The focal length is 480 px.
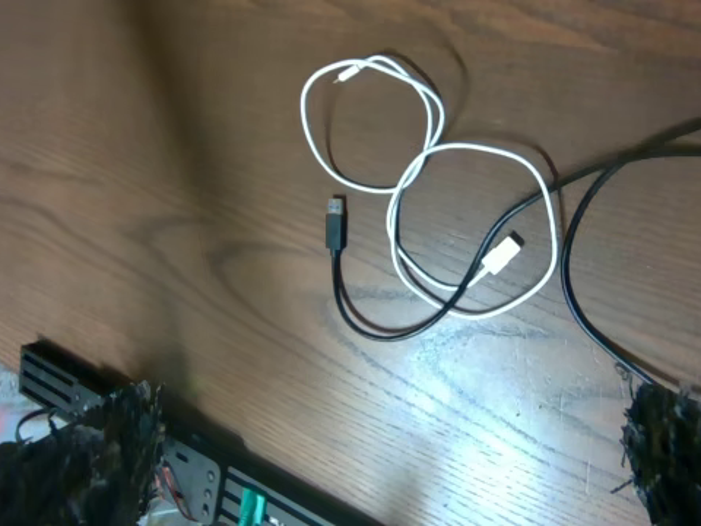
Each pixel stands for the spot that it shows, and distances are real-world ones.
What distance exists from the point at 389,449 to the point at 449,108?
0.865 feet

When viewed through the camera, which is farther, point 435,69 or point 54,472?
point 435,69

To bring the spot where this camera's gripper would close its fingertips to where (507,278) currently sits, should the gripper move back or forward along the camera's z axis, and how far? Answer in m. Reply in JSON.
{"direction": "forward", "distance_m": 0.224}

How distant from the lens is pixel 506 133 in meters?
0.307

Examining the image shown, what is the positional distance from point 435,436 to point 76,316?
41.2 centimetres

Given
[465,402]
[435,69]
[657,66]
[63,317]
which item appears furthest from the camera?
[63,317]

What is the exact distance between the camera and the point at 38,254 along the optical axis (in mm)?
553

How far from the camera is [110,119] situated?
473mm

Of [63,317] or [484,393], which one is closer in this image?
[484,393]

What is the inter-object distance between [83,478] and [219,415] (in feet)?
1.309

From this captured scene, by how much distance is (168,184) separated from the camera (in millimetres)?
449

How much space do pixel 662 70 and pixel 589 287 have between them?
5.30 inches

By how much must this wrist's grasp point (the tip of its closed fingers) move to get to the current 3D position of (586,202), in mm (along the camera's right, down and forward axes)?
(143, -72, 193)

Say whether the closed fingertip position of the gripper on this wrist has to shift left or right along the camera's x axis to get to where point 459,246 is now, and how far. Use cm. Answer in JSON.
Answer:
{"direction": "right", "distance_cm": 7.2}

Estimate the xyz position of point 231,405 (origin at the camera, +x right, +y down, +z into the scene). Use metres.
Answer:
(-0.110, 0.132, 0.449)

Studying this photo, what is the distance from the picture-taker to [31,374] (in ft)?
1.816

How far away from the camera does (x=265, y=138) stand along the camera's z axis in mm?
394

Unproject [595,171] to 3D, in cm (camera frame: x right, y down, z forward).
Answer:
(15.1, -5.6, 28.1)

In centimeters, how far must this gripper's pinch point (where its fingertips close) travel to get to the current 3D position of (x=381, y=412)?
29.5

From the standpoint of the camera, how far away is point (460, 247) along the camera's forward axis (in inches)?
13.03

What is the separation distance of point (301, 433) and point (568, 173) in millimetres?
300

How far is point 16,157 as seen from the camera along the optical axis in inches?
21.62

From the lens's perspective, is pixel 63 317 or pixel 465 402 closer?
pixel 465 402

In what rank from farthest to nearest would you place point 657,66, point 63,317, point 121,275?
point 63,317
point 121,275
point 657,66

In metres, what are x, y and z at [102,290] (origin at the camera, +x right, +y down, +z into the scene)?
(-0.258, 0.028, 0.511)

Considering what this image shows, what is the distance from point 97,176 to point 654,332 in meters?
0.508

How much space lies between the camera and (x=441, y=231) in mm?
336
